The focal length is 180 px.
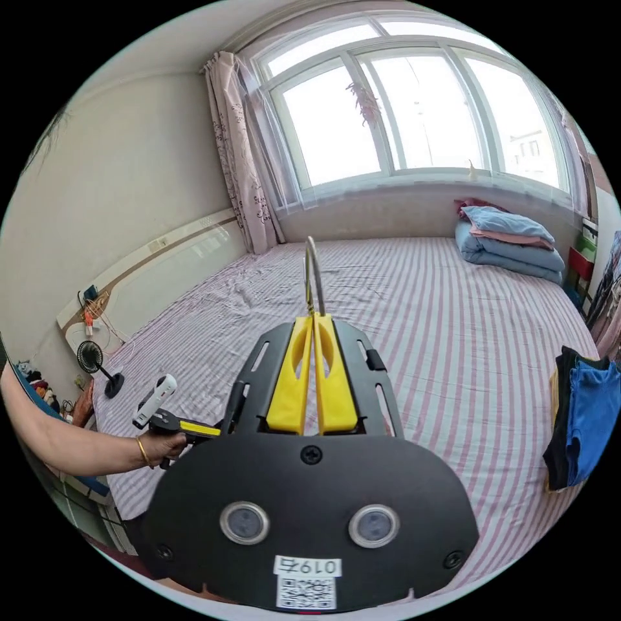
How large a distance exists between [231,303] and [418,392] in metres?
1.078

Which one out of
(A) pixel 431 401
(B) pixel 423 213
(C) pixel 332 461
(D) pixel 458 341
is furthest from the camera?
(B) pixel 423 213

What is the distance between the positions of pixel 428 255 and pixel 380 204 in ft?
2.097

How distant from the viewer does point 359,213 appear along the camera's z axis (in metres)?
1.372

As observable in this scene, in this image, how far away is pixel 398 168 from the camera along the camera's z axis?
1.210 m

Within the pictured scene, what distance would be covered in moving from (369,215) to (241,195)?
4.221 ft

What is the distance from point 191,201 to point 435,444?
2.385 meters

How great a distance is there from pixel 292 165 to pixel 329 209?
78.6 centimetres

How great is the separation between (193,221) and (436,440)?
223.1cm

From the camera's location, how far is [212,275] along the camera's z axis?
5.486 feet

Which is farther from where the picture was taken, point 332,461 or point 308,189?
point 308,189

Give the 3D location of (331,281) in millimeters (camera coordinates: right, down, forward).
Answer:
(97, -171, 943)

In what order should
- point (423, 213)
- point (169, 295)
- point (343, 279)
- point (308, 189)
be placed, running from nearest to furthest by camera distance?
1. point (343, 279)
2. point (423, 213)
3. point (169, 295)
4. point (308, 189)

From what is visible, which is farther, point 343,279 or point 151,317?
point 151,317

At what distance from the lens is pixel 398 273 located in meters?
0.835

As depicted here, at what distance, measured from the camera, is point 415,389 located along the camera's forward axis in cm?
38.9

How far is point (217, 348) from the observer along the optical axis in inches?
29.59

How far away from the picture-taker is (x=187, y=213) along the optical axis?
1412 mm

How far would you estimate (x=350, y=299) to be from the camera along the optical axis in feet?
2.494

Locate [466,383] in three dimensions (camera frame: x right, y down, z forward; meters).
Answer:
(0.394, 0.179, 0.344)

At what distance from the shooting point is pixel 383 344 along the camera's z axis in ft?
1.740

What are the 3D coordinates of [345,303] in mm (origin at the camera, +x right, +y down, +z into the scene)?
(134, -41, 749)

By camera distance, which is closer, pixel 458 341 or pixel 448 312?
pixel 458 341
